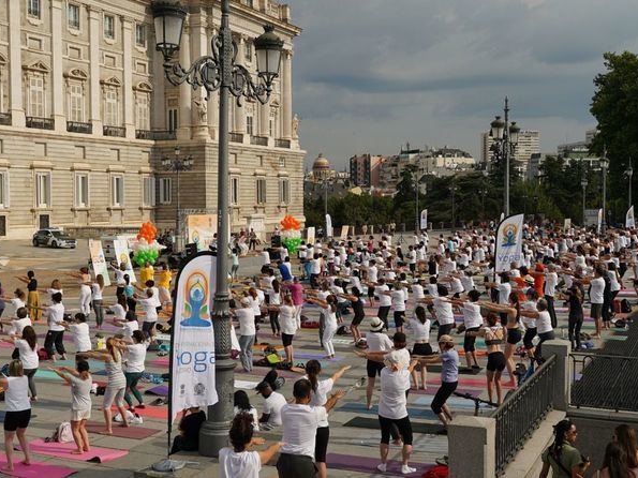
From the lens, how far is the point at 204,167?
61.3 metres

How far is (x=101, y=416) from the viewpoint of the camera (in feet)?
43.2

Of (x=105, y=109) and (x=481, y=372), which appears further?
(x=105, y=109)

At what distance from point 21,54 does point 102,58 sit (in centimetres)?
736

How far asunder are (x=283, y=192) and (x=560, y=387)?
62.0 meters

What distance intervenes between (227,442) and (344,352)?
333 inches

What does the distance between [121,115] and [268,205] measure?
652 inches

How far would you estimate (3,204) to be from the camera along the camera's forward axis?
1918 inches

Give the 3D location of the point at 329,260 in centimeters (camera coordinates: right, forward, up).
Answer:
(43, 3162, -89)

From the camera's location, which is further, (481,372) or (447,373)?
(481,372)

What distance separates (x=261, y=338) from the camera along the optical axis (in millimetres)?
20298

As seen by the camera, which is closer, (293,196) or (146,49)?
(146,49)

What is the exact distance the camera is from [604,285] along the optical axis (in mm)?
19181

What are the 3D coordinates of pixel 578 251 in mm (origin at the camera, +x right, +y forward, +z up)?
(9072, 27159, -431)

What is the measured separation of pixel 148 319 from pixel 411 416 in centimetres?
753

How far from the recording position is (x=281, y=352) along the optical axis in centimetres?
1813

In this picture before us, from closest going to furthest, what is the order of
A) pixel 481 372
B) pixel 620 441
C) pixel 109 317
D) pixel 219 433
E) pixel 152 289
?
1. pixel 620 441
2. pixel 219 433
3. pixel 481 372
4. pixel 152 289
5. pixel 109 317

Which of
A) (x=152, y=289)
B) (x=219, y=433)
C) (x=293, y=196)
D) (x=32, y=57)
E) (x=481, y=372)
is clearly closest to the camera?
(x=219, y=433)

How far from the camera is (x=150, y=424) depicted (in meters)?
12.6

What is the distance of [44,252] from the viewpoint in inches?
1770

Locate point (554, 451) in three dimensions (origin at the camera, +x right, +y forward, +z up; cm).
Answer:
(251, 826, -226)

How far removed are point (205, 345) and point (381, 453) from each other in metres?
2.70

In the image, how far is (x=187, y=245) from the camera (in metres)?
33.3
